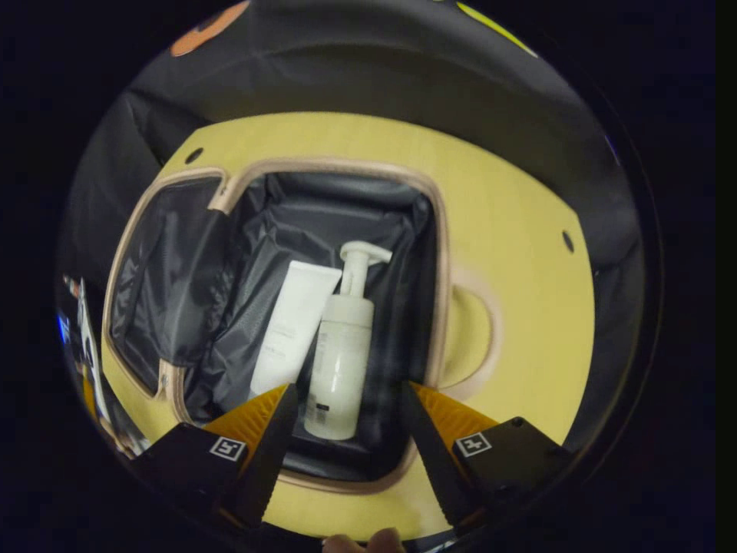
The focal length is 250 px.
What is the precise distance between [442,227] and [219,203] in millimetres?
224

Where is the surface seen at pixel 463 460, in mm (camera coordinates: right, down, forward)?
(36, 69, 60)

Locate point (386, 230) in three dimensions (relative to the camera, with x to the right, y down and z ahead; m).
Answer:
(0.021, -0.059, 0.281)

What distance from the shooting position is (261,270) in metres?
0.250

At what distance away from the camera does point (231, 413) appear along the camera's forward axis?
93mm

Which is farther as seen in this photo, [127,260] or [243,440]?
[127,260]

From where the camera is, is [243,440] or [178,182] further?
[178,182]

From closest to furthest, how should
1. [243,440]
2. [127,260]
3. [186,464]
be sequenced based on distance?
[186,464] → [243,440] → [127,260]

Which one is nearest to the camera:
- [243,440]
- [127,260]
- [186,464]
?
[186,464]

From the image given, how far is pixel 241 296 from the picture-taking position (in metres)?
0.236

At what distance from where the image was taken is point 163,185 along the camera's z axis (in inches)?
10.41

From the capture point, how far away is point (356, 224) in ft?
0.924

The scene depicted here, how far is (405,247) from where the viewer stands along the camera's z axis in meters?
0.270

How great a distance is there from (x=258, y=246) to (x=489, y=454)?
28.4 centimetres

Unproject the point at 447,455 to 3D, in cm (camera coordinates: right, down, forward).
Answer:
(3.2, 7.4, 6.8)

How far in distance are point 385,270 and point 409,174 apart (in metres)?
0.120

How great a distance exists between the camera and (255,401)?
0.110m

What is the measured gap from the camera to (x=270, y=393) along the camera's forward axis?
12.3cm

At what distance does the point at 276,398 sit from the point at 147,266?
270 millimetres

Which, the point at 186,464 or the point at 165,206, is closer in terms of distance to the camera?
the point at 186,464

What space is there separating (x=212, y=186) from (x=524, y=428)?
0.378 meters

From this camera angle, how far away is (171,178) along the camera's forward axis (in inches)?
10.35

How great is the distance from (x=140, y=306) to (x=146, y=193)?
20.6 cm
